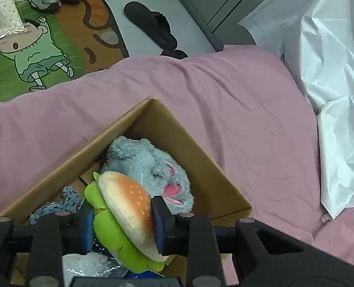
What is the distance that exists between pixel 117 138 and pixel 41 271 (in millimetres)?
216

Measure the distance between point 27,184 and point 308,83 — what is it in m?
0.622

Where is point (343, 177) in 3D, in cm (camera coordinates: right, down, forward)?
(40.8, 8.4, 58.1)

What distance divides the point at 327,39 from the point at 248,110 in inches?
13.91

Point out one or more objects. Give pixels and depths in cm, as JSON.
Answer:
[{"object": "cardboard box", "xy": [189, 145], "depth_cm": 27.1}]

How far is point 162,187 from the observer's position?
269 millimetres

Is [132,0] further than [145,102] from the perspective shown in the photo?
Yes

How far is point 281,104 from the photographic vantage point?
548 millimetres

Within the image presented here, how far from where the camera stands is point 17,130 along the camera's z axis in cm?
25.9

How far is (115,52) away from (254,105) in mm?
673

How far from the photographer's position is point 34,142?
0.867ft

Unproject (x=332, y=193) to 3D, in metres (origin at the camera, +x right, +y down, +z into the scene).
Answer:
(0.321, 0.101, 0.498)

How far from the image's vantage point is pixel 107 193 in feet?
0.429

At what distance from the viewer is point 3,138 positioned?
0.247 meters

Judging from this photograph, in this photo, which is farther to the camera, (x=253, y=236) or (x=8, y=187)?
(x=8, y=187)

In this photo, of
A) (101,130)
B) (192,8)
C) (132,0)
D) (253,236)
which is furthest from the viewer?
(192,8)

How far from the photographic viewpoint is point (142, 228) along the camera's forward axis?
126 mm

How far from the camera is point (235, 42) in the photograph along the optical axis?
127.1 cm
